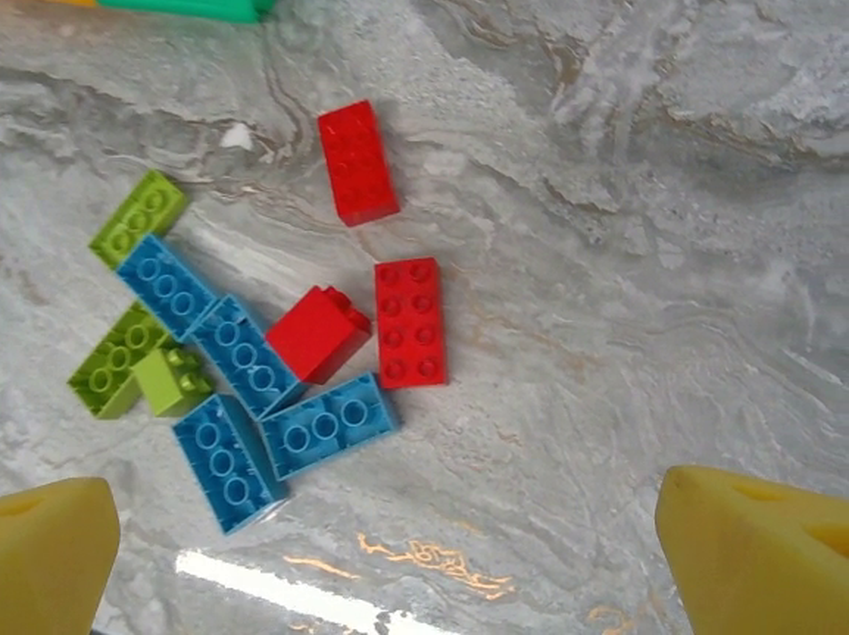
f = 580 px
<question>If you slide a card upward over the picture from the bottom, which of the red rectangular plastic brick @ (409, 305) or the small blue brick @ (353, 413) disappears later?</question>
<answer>the red rectangular plastic brick</answer>
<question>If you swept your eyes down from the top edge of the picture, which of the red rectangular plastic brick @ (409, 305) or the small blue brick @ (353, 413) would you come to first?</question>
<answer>the red rectangular plastic brick</answer>
